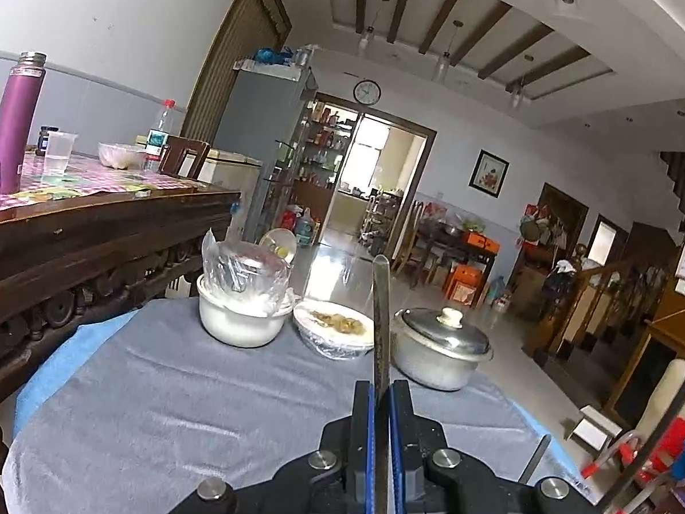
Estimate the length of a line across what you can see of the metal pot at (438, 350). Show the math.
Actual size ≈ 16.3 cm
Opposite edges: (442, 309), (442, 390)
Size in pixels = 390 - 309 = 81 px
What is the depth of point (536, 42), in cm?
222.7
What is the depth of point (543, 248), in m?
4.954
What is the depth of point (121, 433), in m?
0.296
